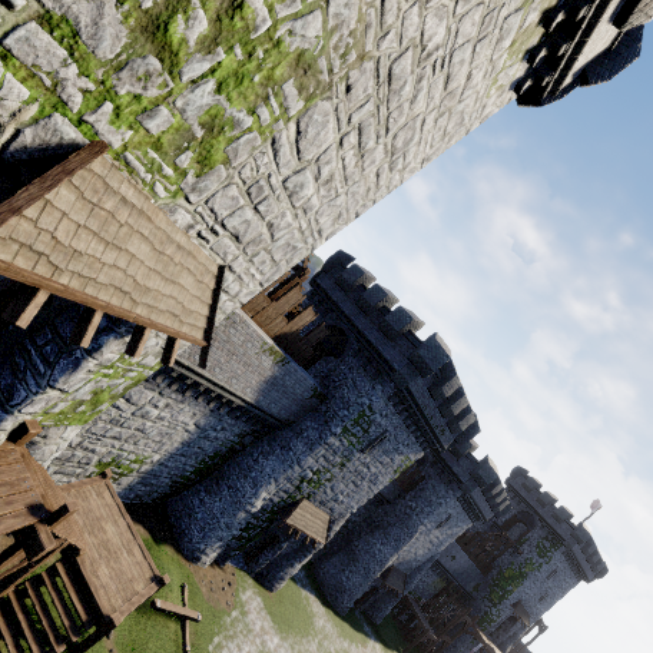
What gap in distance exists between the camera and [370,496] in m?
32.3

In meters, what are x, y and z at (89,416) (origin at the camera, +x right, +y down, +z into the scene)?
(-5.46, 1.99, 10.71)

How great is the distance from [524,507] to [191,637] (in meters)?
54.4

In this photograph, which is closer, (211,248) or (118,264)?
(118,264)

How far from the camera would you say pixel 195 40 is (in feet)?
13.8

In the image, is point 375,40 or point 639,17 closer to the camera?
point 375,40

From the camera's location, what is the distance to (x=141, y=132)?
4752 millimetres

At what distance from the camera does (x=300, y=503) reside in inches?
1080

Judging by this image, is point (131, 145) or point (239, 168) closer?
point (131, 145)

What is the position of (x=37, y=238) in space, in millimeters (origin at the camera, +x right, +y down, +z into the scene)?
(-2800, -867, 4311)

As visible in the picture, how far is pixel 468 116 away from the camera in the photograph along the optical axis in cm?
1040

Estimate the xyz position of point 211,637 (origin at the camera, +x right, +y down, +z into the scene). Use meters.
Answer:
(-5.29, 13.95, 22.45)

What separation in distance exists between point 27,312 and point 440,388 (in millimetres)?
23901

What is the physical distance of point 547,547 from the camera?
196 ft

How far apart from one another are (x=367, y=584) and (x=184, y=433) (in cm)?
2730

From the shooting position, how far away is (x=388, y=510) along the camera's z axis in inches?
1653

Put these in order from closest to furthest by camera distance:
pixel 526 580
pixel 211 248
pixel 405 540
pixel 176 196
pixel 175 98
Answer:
1. pixel 175 98
2. pixel 176 196
3. pixel 211 248
4. pixel 405 540
5. pixel 526 580

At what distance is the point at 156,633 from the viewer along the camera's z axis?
742 inches

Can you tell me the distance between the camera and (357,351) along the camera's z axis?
89.9 feet

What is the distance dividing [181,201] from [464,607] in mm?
64745

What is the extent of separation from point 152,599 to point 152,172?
66.1 feet

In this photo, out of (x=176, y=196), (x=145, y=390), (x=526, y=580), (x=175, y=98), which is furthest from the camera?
(x=526, y=580)

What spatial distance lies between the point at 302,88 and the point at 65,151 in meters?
3.08
